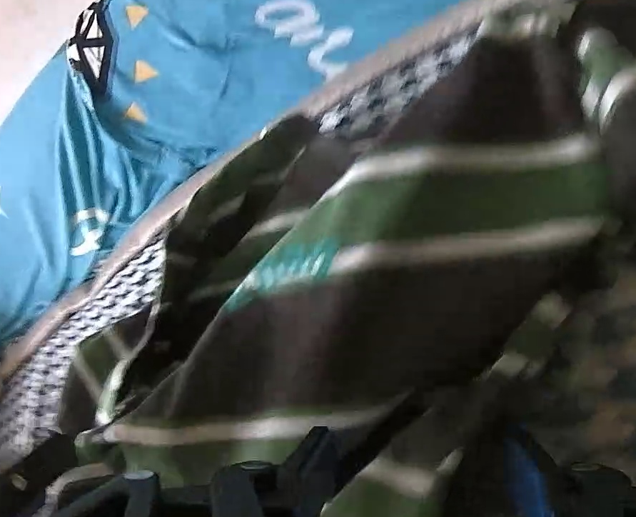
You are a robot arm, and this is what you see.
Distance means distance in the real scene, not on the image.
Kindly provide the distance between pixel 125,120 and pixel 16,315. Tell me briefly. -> Around 29.8 centimetres, point to point.
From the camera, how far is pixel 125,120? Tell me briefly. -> Close to 40.3 centimetres.
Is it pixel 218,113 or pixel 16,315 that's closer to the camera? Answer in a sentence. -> Pixel 218,113 is closer.
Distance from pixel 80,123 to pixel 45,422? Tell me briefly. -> About 26.0 centimetres, straight-line.
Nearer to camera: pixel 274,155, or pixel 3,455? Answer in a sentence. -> That would be pixel 274,155.
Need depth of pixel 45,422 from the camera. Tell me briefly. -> About 42.7 centimetres from the camera.
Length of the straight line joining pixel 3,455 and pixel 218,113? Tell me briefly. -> Somewhere around 42.7 centimetres.
